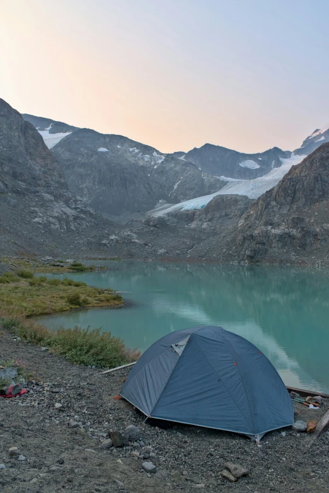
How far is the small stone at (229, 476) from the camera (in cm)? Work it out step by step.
Opposite edges: (221, 471), (235, 482)
Physical size ≈ 25.4 cm
Apparent size = √((235 − 221)² + (482 − 471)²) = 18 px
Focal length ≈ 370 px
Depth = focal length × physical size ÷ apparent size = 370 × 25.4 ÷ 18 = 522.1 cm
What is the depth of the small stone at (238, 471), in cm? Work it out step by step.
Opposite edges: (225, 463), (247, 474)
Physical size ≈ 38.8 cm
Apparent size = √((247 − 225)² + (474 − 463)²) = 25 px
Depth = focal length × physical size ÷ apparent size = 370 × 38.8 ÷ 25 = 574.2 cm
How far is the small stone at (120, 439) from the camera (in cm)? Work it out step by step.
Opposite edges: (110, 439), (128, 439)
Physical size ≈ 28.1 cm
Apparent size = 128 − 110 = 18 px
Depth = focal length × physical size ÷ apparent size = 370 × 28.1 ÷ 18 = 577.6 cm
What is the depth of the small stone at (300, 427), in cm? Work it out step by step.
Opposite edges: (292, 426), (307, 426)
Physical size ≈ 32.0 cm
Apparent size = 307 − 292 = 15 px
Depth = focal length × physical size ÷ apparent size = 370 × 32.0 ÷ 15 = 789.3 cm
